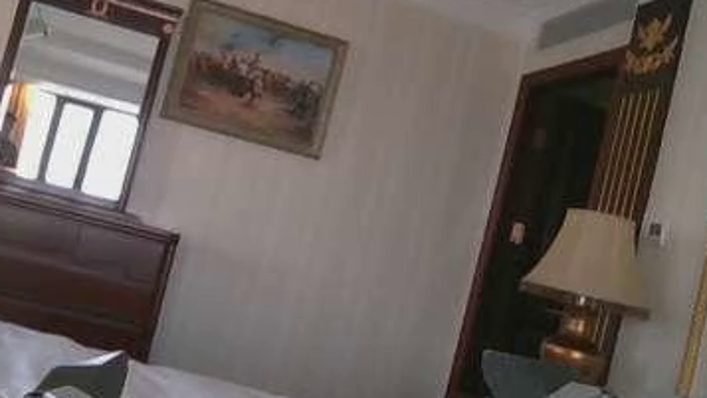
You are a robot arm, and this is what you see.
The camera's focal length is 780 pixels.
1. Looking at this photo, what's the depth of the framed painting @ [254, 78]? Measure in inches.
Somewhere near 150.9 inches.
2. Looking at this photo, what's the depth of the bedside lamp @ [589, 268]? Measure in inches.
Somewhere near 103.8 inches.
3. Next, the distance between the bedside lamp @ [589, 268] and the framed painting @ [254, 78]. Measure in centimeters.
~184.6 centimeters
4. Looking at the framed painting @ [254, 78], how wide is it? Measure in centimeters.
My estimate is 81.3 centimeters.
